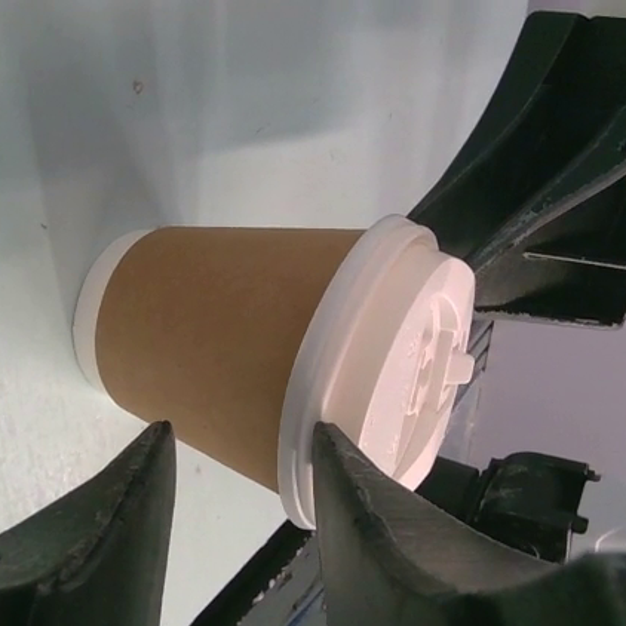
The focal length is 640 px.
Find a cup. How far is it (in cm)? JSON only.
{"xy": [260, 333], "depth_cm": 15.8}
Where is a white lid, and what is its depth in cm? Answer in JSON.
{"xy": [381, 367], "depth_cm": 14.7}
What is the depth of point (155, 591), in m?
0.11
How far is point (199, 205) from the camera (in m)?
0.24
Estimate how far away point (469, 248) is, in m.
0.24
